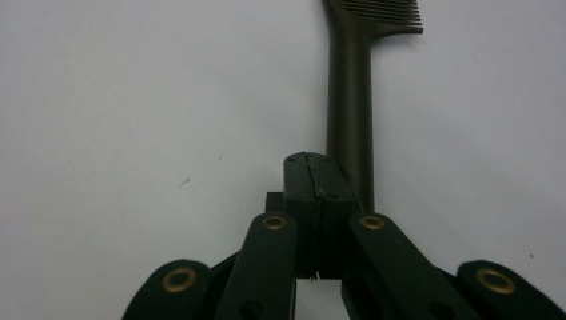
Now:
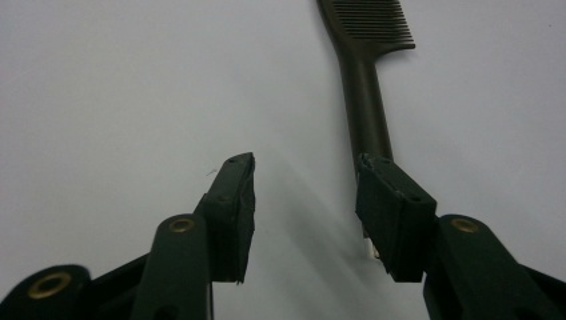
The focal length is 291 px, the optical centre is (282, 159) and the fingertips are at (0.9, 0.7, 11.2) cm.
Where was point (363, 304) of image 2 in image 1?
out of view
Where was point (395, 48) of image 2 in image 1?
[399, 31]
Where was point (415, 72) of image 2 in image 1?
[422, 58]
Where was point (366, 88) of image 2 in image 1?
[353, 70]
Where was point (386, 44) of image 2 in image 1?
[388, 25]
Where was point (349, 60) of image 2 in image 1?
[339, 38]
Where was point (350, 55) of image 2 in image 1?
[341, 32]
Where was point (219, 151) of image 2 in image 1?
[190, 158]
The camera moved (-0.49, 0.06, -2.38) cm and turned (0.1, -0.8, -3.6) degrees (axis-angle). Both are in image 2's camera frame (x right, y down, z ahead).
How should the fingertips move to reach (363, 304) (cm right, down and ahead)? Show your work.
In image 1: out of view, so can't triangulate
Depth by eye ≈ 13.3 cm
Right of the camera = (x - centre x) * depth / focal length = (363 - 282) * 13.3 / 291 = 3.7 cm
Down from the camera = (y - centre y) * depth / focal length = (304 - 159) * 13.3 / 291 = 6.6 cm
From the fingertips = (right, down, depth) - fingertips = (3.7, 6.6, 13.3) - (0.9, 0.7, 11.2) = (2.8, 5.9, 2.1) cm
Is that point where the fingertips would close? no
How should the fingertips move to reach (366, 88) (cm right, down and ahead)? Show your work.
In image 1: (353, 70)
Lens distortion: small
Corrected for the turn = (353, 70) rotated by (-0.1, 0.8, 3.6) degrees = (363, 75)
Disparity in y = 75 - 88 = -13 px
Pixels from centre = 75 - 159 = -84 px
Depth = (focal length * move down - pixels from centre * move ahead) / disparity = (291 * 0.06 - (-84) * (-2.38)) / (-13) = (17.46 - 199.92) / (-13) = -182.46 / (-13) = 14.0 cm
Right of the camera = (x - centre x) * depth / focal length = (366 - 282) * 14.0 / 291 = 4.0 cm
Down from the camera = (y - centre y) * depth / focal length = (88 - 159) * 14.0 / 291 = -3.4 cm
From the fingertips = (right, down, depth) - fingertips = (4.0, -3.4, 14.0) - (0.9, 0.7, 11.2) = (3.1, -4.1, 2.8) cm
Is that point where the fingertips would close? no
